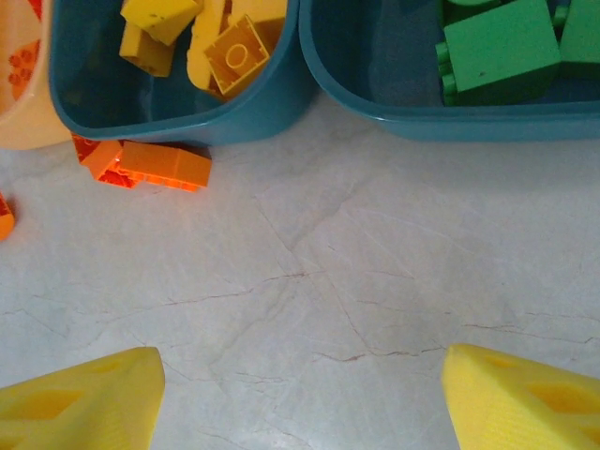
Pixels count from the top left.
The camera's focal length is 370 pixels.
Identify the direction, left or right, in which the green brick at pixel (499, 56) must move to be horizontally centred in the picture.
left

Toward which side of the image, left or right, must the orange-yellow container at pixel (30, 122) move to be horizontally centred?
right

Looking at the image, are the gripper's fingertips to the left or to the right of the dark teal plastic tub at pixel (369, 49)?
left

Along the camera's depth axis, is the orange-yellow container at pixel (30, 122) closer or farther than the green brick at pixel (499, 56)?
farther

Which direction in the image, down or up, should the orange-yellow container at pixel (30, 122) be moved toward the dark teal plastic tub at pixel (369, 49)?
up

